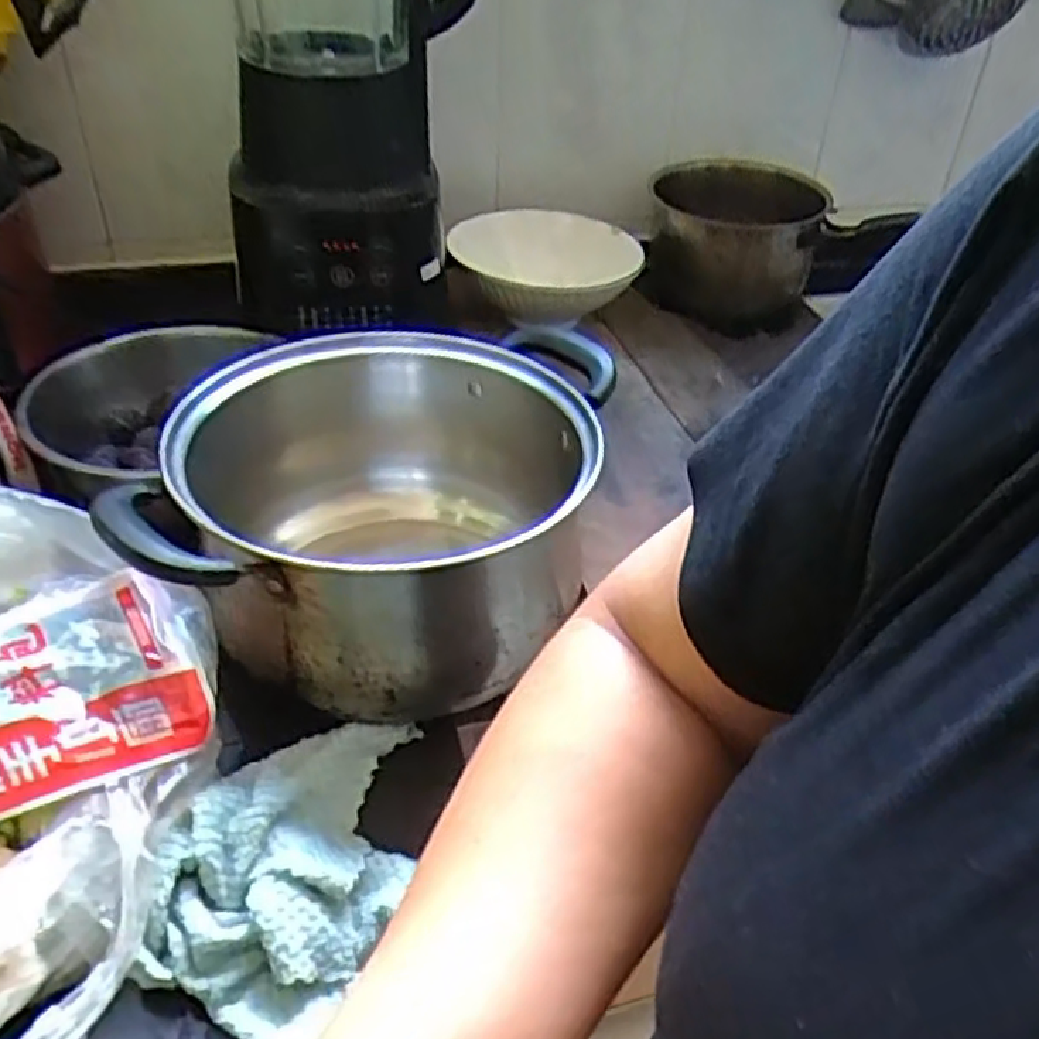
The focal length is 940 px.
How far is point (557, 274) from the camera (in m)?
0.908
